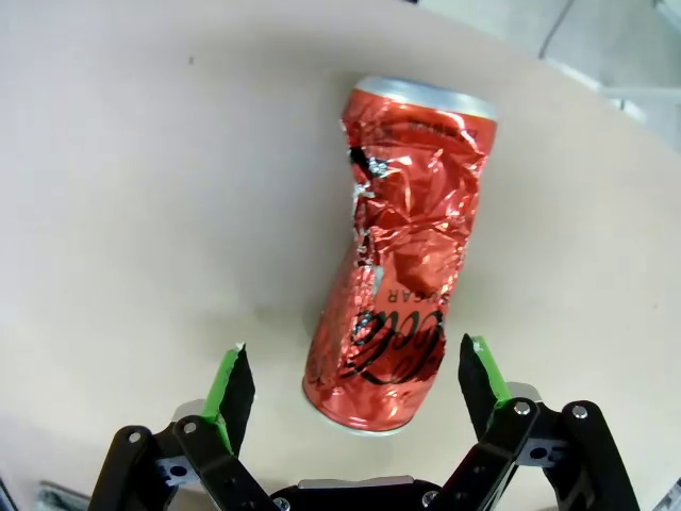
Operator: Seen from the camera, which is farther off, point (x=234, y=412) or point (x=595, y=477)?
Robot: point (x=234, y=412)
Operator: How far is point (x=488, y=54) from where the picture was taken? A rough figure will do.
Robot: approx. 0.14 meters
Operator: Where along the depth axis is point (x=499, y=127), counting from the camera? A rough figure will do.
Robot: approx. 0.15 meters
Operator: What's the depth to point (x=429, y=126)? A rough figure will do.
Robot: approx. 0.11 meters
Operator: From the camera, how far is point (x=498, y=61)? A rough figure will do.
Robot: approx. 0.14 meters
